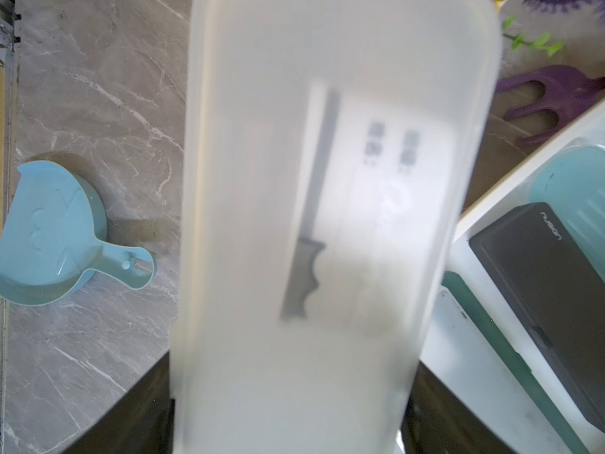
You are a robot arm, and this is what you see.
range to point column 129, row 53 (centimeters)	28
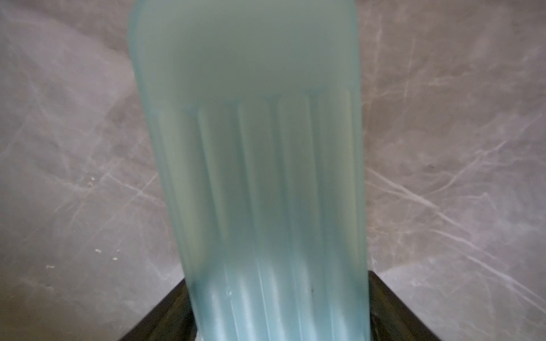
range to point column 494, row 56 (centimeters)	8
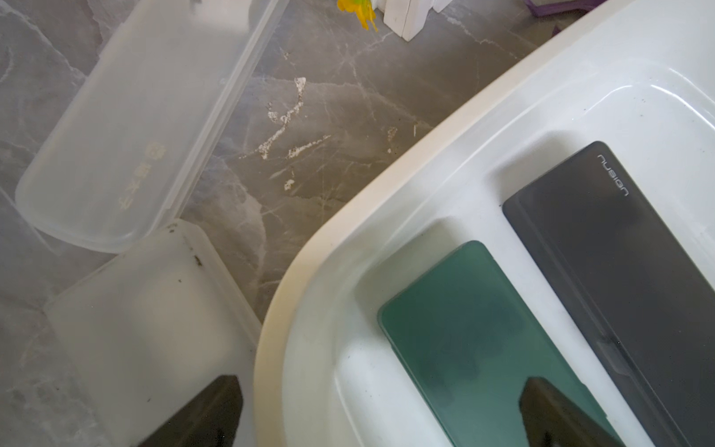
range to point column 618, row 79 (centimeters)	21
